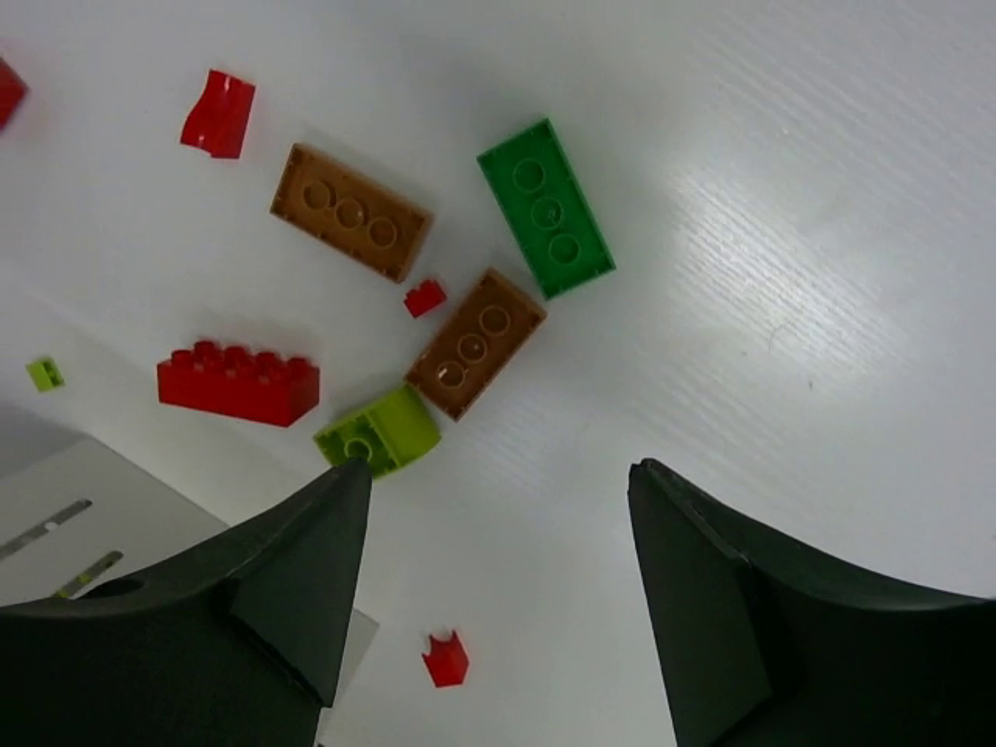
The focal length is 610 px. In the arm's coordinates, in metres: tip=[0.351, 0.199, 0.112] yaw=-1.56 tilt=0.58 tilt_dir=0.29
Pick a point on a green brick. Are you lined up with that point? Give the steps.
Green brick: at (531, 178)
Spot straight below the gripper: (552, 344)
Gap right in the image ≈ -0.008 m
Gap up in the image ≈ 0.069 m
Image right, in the arm's axes = (cos(yaw), sin(yaw)) = (cos(-1.56), sin(-1.56)) = (0.011, -1.000)
Image up, in the arm's axes = (-sin(yaw), cos(yaw)) = (1.000, 0.011)
Move = gap right × image right + gap up × image up = -0.008 × (0.011, -1.000) + 0.069 × (1.000, 0.011) = (0.069, 0.009) m
Goal = tip + move = (0.351, 0.199) + (0.069, 0.009) = (0.420, 0.208) m
Length of the move = √(0.069² + 0.009²) = 0.070 m
Lined up (within 0.02 m)? 0.070 ≥ 0.02, so no
